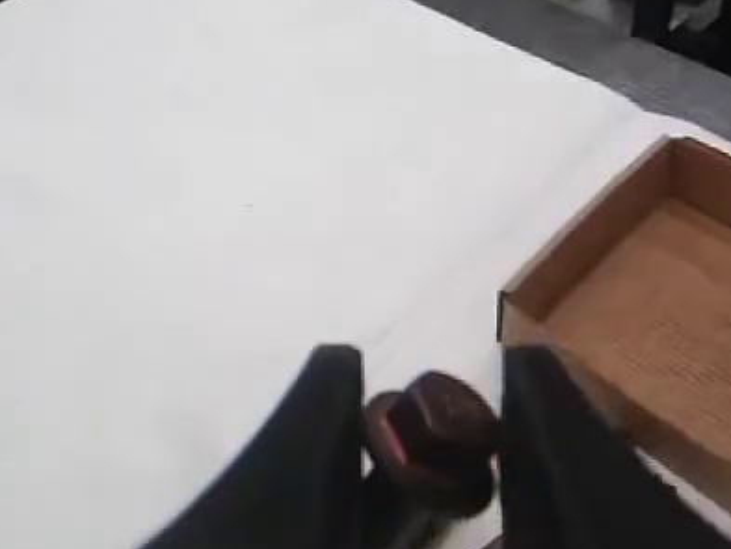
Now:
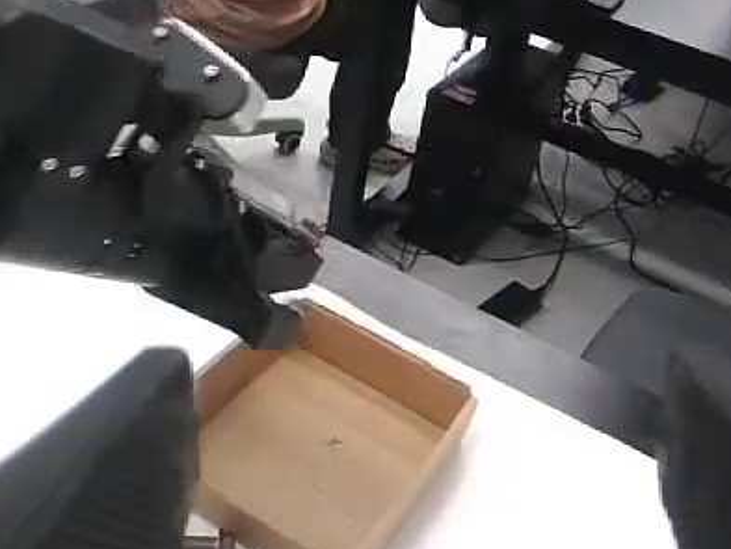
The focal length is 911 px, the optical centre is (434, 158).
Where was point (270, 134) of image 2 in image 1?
out of view
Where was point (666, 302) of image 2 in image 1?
out of view
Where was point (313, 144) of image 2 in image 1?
out of view
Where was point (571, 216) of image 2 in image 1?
out of view
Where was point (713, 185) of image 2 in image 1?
out of view
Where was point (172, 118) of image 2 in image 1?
moved
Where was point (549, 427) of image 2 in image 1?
out of view
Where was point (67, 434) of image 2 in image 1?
on the gripper
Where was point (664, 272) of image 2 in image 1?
out of view
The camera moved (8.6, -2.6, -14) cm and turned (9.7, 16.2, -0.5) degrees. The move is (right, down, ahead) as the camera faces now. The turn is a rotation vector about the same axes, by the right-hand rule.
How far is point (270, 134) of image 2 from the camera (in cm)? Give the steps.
In image 1: out of view, so can't triangulate
Depth ≈ 220.3 cm
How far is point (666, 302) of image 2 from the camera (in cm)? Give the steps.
In image 1: out of view, so can't triangulate
Depth ≈ 129.5 cm
